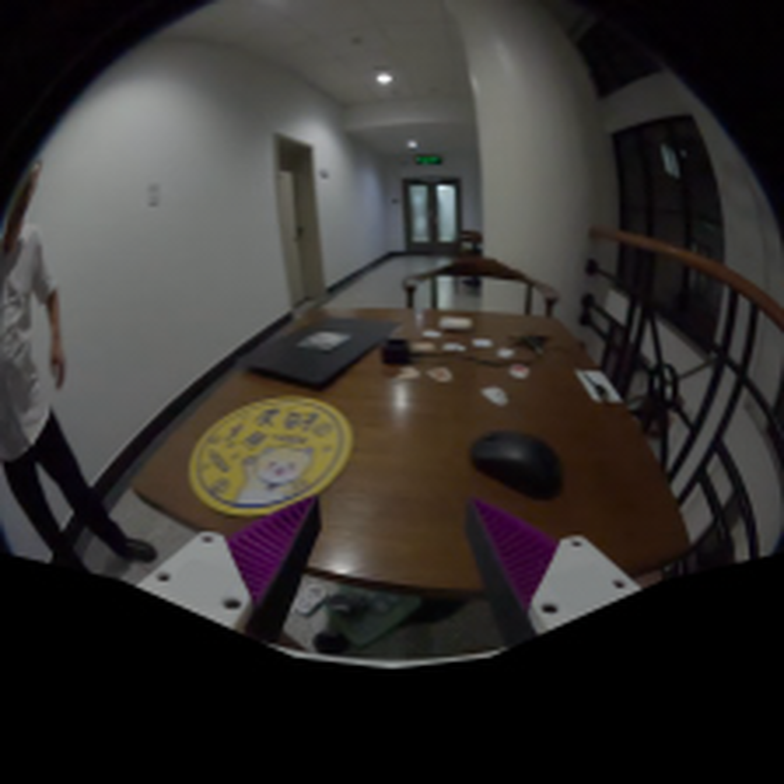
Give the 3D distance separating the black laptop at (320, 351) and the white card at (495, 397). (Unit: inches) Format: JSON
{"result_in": 13.3}
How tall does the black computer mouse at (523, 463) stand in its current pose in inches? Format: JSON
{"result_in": 1.5}
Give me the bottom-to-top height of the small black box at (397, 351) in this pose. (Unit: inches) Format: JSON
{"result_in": 1.3}
